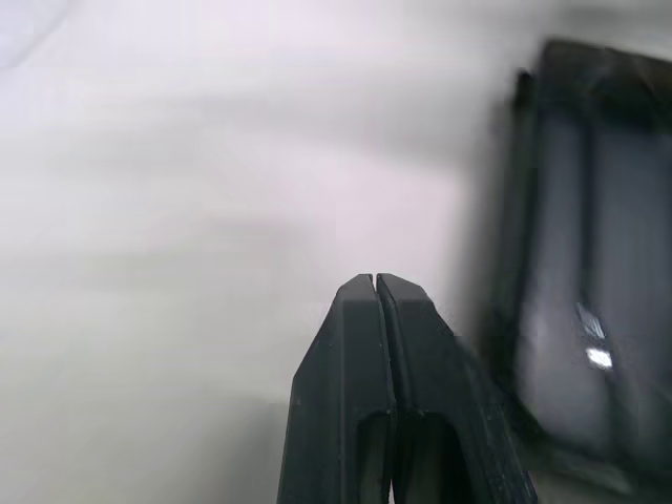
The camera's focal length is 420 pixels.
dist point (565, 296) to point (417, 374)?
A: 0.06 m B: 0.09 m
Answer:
B
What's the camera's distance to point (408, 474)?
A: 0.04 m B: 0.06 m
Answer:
B
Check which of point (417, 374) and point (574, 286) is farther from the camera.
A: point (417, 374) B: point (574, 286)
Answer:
B
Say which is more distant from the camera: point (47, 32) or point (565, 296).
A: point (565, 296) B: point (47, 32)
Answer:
B
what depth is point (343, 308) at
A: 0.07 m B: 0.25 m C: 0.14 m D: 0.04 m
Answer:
A
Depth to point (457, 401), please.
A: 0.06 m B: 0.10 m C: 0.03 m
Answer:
A
